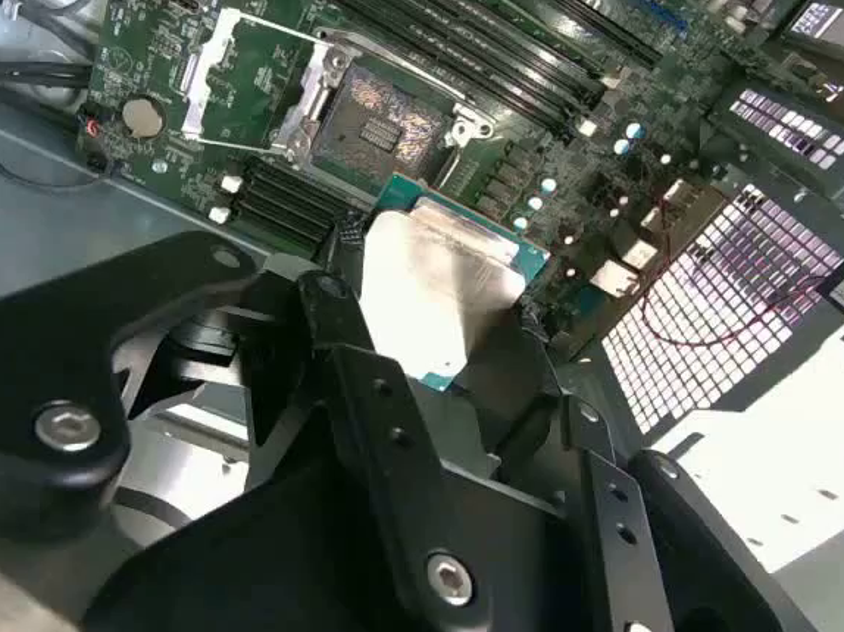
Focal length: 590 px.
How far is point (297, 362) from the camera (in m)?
0.104
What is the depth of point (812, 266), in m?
0.230
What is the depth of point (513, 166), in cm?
31.2
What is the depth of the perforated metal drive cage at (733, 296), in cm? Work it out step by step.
Physical span ≈ 11.1 cm
Edges: (632, 411), (799, 223)
Span in the image = √((799 - 632)² + (411 - 223)²) = 251 px
Depth = focal length · physical span / span in the image = 590 · 11.1 / 251 = 26.1 cm
